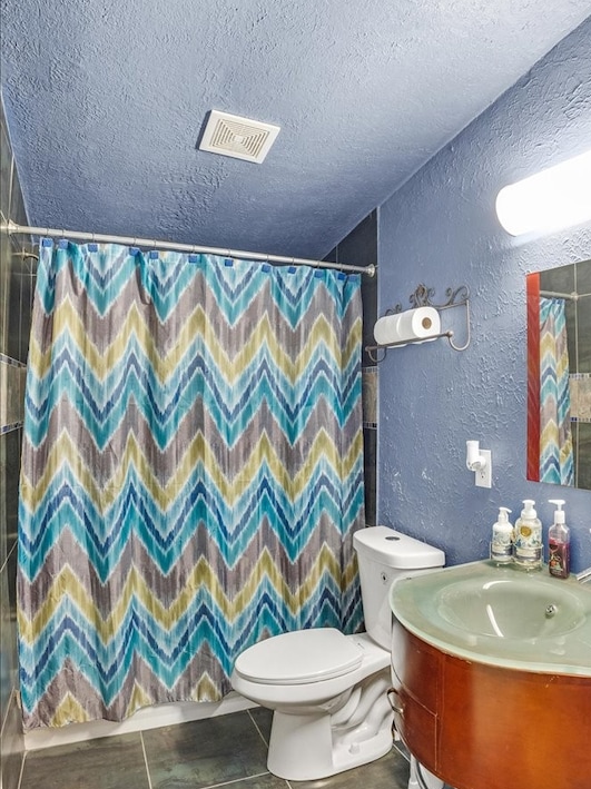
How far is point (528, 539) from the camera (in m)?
1.57
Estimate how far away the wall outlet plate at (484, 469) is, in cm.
183.6
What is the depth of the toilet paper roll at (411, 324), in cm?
204.7
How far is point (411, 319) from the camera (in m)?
2.06
